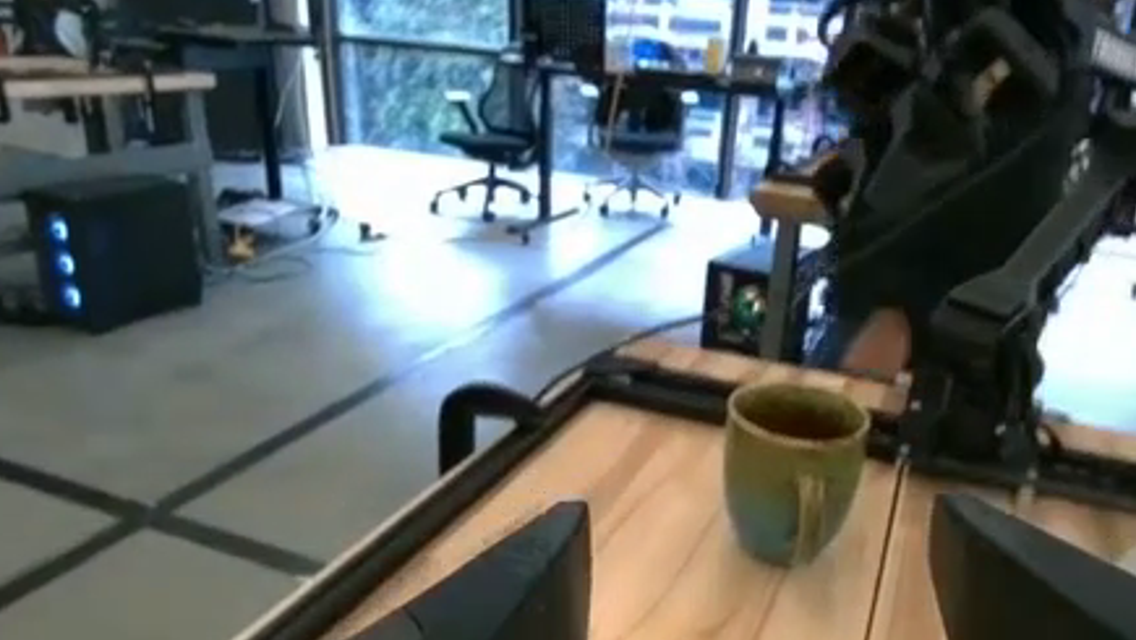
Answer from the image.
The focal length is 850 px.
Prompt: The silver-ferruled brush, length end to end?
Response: not in view

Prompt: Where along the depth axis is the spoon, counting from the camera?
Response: not in the image

